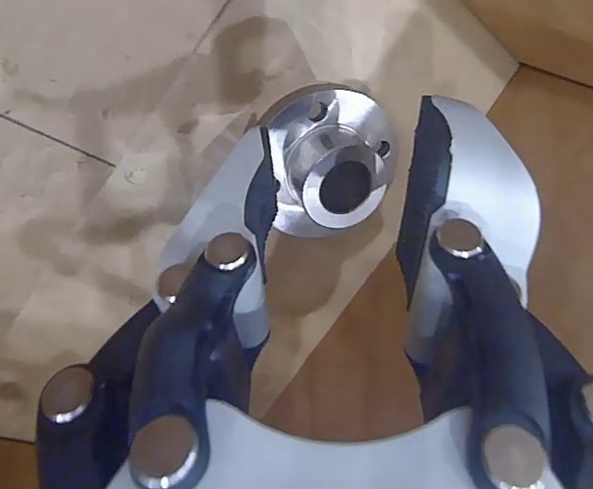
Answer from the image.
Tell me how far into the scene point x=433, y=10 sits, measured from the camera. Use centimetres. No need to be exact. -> 15 cm.
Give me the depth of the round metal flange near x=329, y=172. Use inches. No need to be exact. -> 6 in.
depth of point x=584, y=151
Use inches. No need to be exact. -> 6 in.
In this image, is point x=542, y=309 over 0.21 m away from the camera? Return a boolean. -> False
